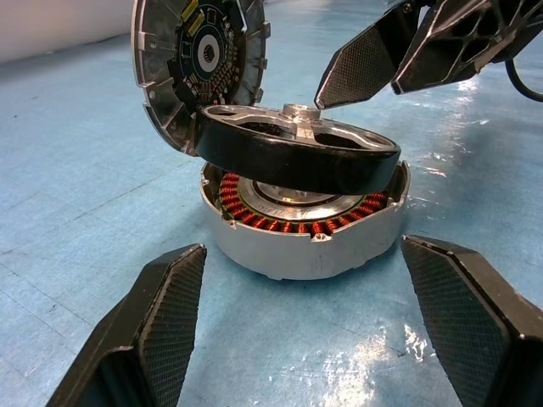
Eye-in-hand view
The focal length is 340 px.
I want to know how far the spoked rotor at (x=297, y=147) is from the blue tarp at (x=441, y=161). (in mm)
=> 146
I want to know how far pixel (x=506, y=208) is from the camera. (in mm)
=> 170
How far does the camera sit from the spoked rotor at (x=297, y=147) (mm)?
=> 103
